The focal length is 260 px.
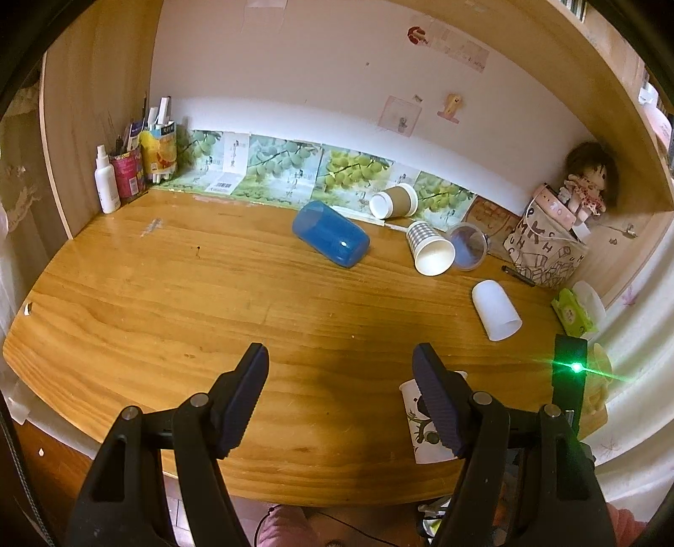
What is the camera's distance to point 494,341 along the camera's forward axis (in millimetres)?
354

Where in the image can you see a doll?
[587, 184]

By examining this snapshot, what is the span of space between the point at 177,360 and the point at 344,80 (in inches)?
20.13

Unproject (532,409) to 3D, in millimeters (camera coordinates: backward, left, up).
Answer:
(-274, -298, -197)

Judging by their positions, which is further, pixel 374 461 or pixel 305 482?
pixel 374 461

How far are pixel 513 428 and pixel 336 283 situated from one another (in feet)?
1.004

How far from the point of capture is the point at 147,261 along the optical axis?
29.6 centimetres

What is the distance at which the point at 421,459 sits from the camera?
7.36 inches

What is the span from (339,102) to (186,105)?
0.327 m

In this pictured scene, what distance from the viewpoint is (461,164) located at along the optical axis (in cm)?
47.6

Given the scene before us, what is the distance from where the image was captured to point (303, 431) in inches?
8.41

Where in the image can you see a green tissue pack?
(575,312)

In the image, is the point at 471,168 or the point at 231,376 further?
the point at 471,168

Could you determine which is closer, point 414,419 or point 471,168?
point 414,419

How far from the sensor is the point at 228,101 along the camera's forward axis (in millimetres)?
391

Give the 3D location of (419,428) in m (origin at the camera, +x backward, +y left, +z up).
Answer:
(-0.202, -0.076, -0.136)

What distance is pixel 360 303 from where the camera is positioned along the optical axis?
13.52 inches

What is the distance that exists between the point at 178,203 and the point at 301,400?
1.324 ft

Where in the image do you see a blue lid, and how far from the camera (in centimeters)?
(468, 251), 44.9 centimeters

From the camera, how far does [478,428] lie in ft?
0.200
